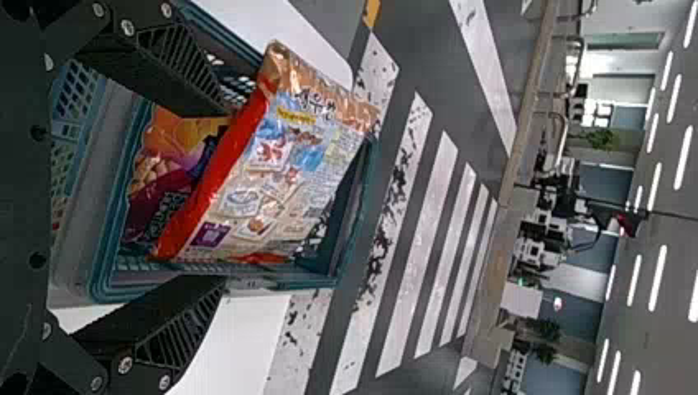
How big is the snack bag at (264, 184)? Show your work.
Actual size: about 19.9 cm
Edge pixels: (222, 259), (326, 78)
Apparent size = sqrt((326 - 222)^2 + (259 - 78)^2) = 209 px
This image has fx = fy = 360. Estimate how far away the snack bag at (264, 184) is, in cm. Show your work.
Distance from the camera = focal length * actual size / apparent size = 360 * 19.9 / 209 = 34.3 cm
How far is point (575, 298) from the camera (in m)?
12.049
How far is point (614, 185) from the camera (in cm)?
1215.9
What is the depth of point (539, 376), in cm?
1208.2
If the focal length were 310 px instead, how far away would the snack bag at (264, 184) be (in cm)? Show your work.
Distance from the camera = focal length * actual size / apparent size = 310 * 19.9 / 209 = 29.5 cm
